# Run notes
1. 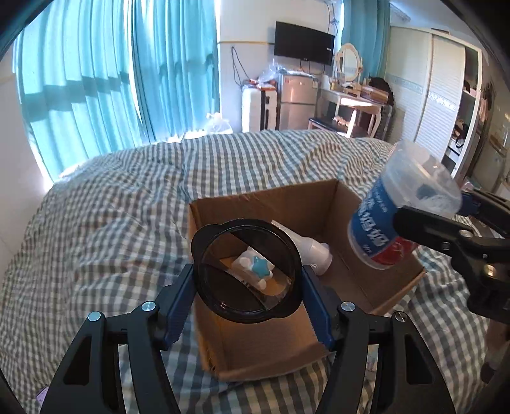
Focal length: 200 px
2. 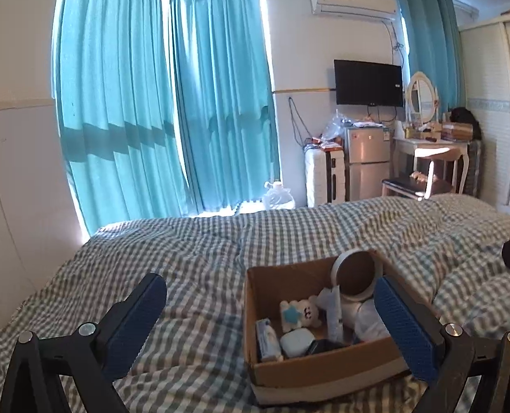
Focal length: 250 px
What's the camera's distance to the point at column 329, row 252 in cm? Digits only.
55.6
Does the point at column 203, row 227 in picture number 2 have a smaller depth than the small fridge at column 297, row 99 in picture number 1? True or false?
true
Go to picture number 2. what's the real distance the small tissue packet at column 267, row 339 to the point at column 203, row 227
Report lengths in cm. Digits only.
50.8
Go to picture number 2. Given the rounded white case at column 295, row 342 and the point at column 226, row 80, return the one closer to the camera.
rounded white case at column 295, row 342
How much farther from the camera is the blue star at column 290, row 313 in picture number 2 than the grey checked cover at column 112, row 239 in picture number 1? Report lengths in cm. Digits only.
11.0
